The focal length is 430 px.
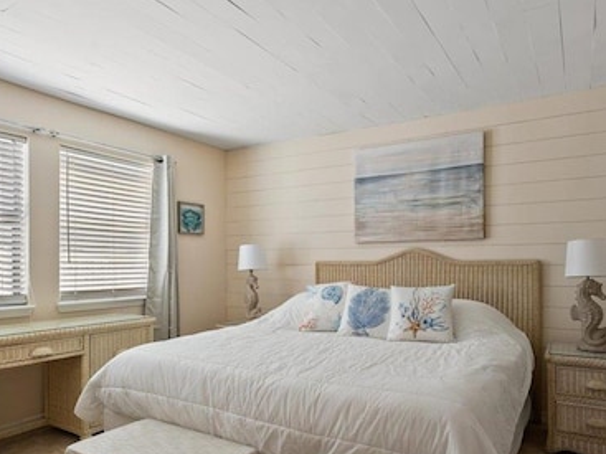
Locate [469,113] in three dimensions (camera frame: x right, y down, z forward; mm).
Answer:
(1326, -878, 3336)

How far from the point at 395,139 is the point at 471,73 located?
999 millimetres

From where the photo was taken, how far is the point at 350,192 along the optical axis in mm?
3870

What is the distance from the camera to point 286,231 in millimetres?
4265

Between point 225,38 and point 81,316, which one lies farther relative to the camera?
point 81,316

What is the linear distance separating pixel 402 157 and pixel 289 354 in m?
2.07

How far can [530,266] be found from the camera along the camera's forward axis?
293 centimetres

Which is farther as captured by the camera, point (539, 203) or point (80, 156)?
point (80, 156)

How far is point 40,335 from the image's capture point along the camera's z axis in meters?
2.79

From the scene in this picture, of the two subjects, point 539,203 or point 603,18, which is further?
point 539,203

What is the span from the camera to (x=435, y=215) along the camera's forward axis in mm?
3387

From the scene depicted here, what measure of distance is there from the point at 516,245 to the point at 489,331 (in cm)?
84

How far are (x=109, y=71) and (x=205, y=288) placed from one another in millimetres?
2219

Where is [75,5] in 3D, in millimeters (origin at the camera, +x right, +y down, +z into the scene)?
(-1051, -1026, 2296)

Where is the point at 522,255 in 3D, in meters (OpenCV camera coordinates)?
(1.64, 0.21, 3.01)

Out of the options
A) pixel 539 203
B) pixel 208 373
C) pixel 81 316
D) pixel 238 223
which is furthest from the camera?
pixel 238 223

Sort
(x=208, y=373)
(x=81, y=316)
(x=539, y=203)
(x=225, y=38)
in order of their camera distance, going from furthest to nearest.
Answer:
1. (x=81, y=316)
2. (x=539, y=203)
3. (x=225, y=38)
4. (x=208, y=373)

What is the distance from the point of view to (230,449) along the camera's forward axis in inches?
65.9

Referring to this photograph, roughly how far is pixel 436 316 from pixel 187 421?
1.54 metres

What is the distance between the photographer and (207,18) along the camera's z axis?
234 centimetres

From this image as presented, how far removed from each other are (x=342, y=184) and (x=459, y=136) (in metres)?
1.10

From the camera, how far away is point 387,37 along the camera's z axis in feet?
7.86

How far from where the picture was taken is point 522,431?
8.20 ft
